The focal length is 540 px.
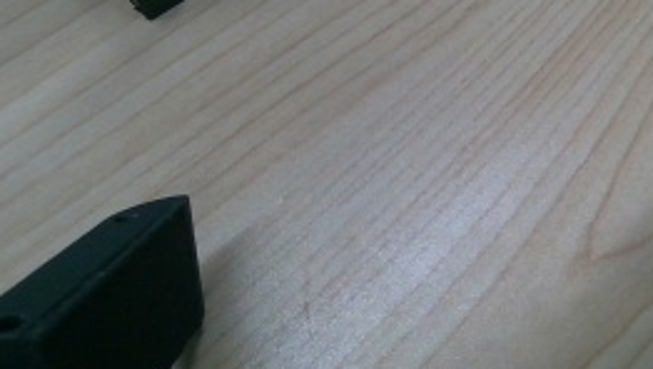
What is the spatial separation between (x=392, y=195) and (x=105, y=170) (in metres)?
0.05

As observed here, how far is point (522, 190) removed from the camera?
81 millimetres

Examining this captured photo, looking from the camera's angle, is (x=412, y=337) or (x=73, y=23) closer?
(x=412, y=337)

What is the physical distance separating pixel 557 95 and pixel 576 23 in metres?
0.02

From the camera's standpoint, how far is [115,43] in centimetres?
10.3

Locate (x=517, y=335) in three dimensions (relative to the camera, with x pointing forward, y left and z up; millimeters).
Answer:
(72, -26, -21)

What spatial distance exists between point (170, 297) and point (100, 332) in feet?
0.04

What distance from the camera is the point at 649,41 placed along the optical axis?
91mm

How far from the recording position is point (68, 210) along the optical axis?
8.9cm

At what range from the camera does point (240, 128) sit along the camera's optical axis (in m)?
0.09

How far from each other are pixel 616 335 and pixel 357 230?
40mm

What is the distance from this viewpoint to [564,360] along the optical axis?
0.07 m

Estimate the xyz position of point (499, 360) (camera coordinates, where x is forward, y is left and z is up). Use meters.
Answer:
(0.071, -0.023, -0.024)

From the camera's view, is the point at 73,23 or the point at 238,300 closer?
the point at 238,300

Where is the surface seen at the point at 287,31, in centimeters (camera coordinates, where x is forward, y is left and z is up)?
(10.0, 0.7, 2.8)

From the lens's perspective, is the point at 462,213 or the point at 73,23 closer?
the point at 462,213

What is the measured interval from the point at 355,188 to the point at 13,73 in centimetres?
6.4

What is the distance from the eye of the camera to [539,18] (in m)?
0.10

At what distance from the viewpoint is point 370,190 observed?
0.276 feet

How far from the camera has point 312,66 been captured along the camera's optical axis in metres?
0.10

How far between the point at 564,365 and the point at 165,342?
0.166 ft
